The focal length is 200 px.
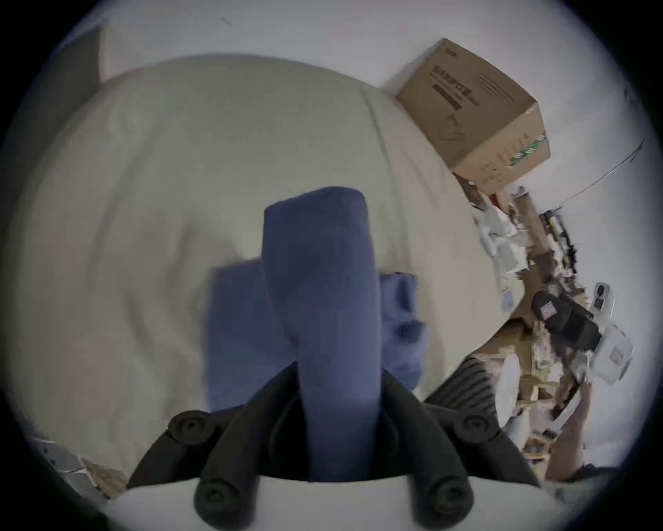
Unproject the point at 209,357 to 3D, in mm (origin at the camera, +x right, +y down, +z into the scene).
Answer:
(-113, 85, 147)

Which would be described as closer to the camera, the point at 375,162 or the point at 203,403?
the point at 203,403

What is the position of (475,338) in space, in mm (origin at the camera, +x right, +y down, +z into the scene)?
(328, 165, 352)

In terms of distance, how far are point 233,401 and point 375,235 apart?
0.279 meters

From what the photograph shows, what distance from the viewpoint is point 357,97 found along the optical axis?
511mm

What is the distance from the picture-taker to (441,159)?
0.623 m

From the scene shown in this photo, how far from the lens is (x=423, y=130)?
68.7 cm

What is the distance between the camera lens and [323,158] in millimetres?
307

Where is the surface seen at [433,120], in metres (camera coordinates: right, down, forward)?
(0.447, -0.638, 0.629)

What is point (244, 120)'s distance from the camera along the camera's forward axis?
266 mm

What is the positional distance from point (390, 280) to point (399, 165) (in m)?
0.317

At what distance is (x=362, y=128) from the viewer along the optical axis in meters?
0.415

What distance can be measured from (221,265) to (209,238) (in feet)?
0.118

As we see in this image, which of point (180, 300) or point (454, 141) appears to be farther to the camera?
point (454, 141)

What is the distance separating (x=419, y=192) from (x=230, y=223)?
0.398 metres

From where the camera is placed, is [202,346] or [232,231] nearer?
[202,346]

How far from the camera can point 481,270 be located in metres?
0.457

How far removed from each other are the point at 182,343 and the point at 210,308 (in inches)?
1.79

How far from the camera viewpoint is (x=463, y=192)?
0.597m

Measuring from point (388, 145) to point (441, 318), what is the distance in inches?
16.96

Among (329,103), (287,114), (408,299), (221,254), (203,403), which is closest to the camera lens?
(203,403)

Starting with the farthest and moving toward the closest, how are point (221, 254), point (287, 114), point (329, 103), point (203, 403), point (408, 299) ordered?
point (329, 103), point (287, 114), point (408, 299), point (221, 254), point (203, 403)

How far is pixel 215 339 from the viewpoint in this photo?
15.4cm
